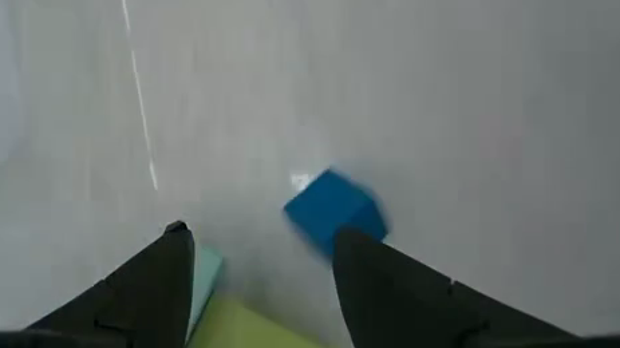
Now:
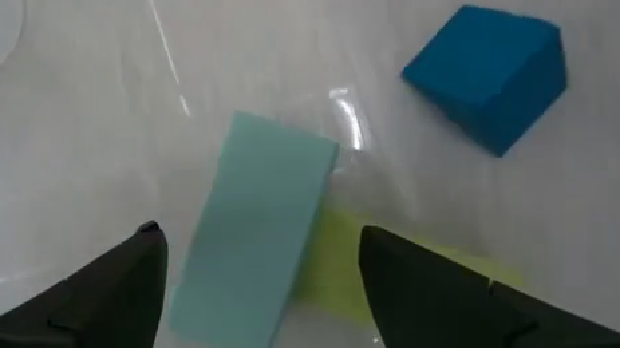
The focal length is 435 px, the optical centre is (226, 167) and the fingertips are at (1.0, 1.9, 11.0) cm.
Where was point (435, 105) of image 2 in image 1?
[302, 233]
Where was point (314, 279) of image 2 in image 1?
[203, 347]
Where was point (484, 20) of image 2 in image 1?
[335, 183]
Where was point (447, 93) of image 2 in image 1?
[307, 227]
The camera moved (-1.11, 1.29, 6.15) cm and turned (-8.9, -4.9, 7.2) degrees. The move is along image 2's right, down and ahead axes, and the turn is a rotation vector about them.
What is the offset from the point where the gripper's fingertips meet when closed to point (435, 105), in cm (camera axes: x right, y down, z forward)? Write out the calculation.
Match in image 1: (302, 233)
Lens distortion: small
Corrected for the turn = (302, 233) rotated by (8.9, 4.9, -7.2) degrees = (344, 153)
Parallax in x = 344 - 435 = -91 px
Pixels from centre = 344 - 226 = 118 px
Depth = (focal length · move right - pixels from centre · move ahead) / parallax = (435 · (-1.11) - 118 · 6.15) / (-91) = (-482.85 - 725.7) / (-91) = -1208.55 / (-91) = 13.3 cm
Right of the camera = (x - centre x) · depth / focal length = (435 - 226) · 13.3 / 435 = 6.4 cm
Down from the camera = (y - centre y) · depth / focal length = (105 - 167) · 13.3 / 435 = -1.9 cm
From the fingertips = (right, down, depth) - fingertips = (6.4, -1.9, 13.3) - (1.0, 1.9, 11.0) = (5.4, -3.8, 2.3) cm
Between the fingers? no
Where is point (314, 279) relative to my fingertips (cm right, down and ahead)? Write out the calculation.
Match in image 1: (203, 347)
Lens distortion: small
Corrected for the turn = (203, 347) rotated by (8.9, 4.9, -7.2) degrees = (258, 271)
Parallax in x = 258 - 314 = -56 px
Pixels from centre = 258 - 226 = 32 px
Depth = (focal length · move right - pixels from centre · move ahead) / parallax = (435 · (-1.11) - 32 · 6.15) / (-56) = (-482.85 - 196.8) / (-56) = -679.65 / (-56) = 12.1 cm
Right of the camera = (x - centre x) · depth / focal length = (314 - 226) · 12.1 / 435 = 2.4 cm
Down from the camera = (y - centre y) · depth / focal length = (279 - 167) · 12.1 / 435 = 3.1 cm
From the fingertips = (right, down, depth) - fingertips = (2.4, 3.1, 12.1) - (1.0, 1.9, 11.0) = (1.4, 1.2, 1.1) cm
Between the fingers? maybe
